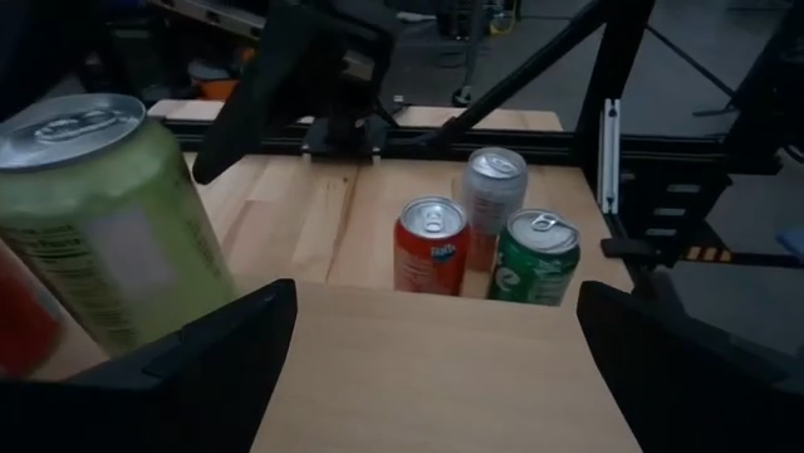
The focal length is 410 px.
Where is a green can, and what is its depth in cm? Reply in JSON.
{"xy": [540, 238], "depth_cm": 31.2}
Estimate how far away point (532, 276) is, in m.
0.313
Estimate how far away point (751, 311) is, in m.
1.416
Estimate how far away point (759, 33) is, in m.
3.631
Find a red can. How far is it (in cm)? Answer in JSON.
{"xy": [29, 308], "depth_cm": 19.9}
